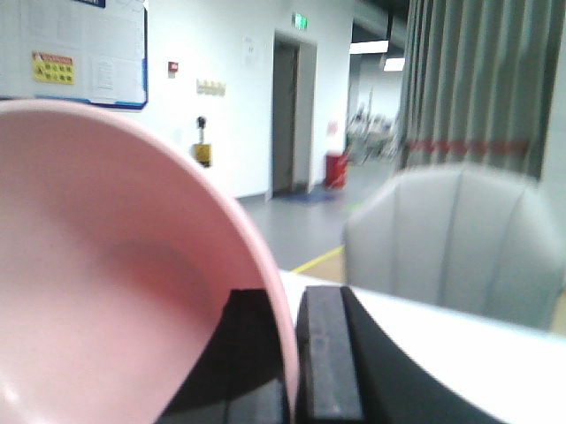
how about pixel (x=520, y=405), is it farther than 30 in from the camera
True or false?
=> False.
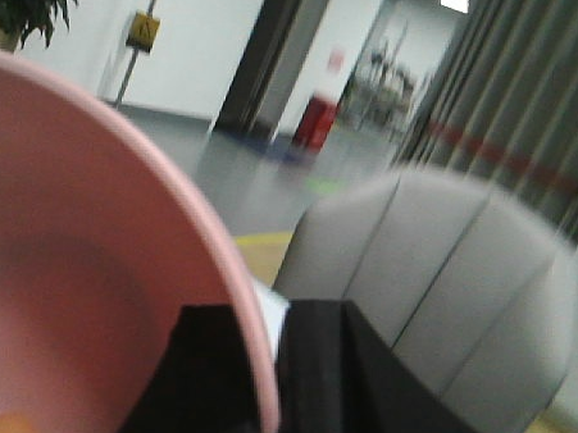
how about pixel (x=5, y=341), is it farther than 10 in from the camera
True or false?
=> False.
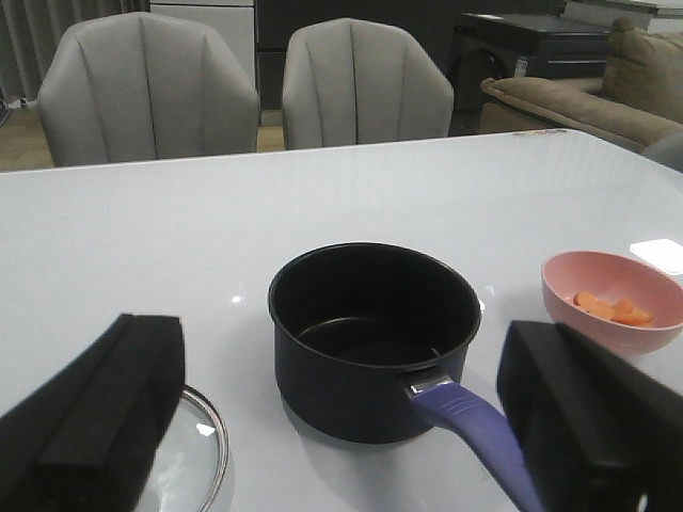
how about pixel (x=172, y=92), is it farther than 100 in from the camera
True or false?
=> False.
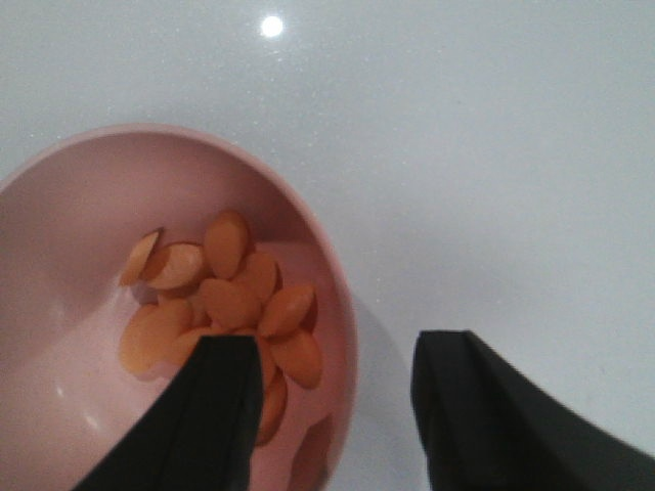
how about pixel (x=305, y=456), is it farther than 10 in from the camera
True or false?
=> False.
